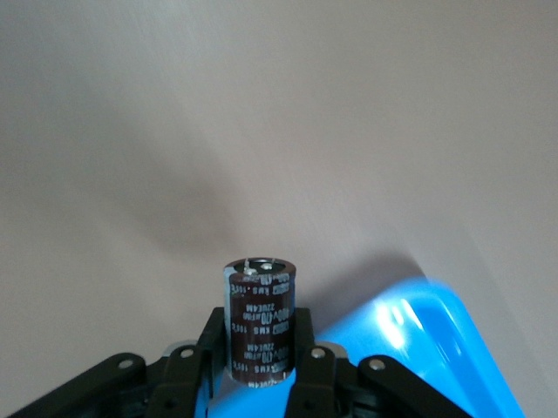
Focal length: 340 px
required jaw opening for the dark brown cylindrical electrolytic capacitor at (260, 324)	2.8 centimetres
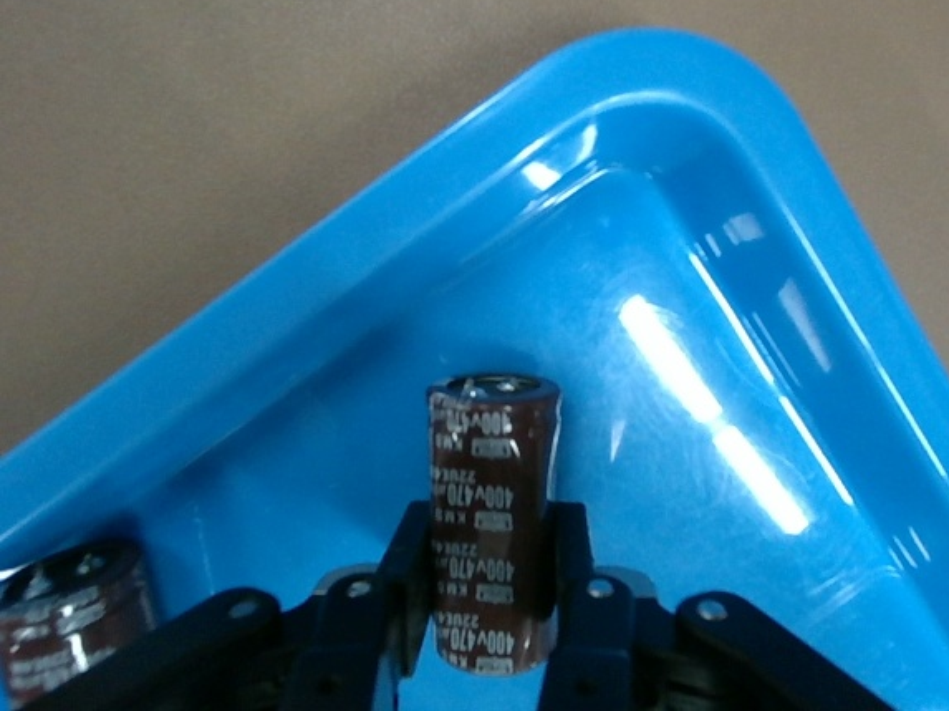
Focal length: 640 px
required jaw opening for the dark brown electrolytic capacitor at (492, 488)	2.4 centimetres
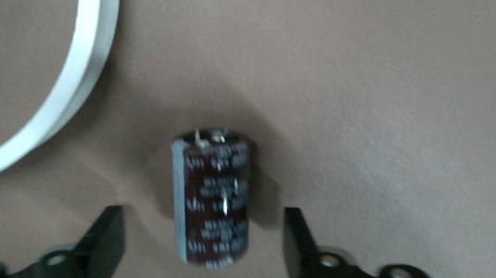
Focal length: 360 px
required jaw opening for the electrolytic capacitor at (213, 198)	2.8 centimetres
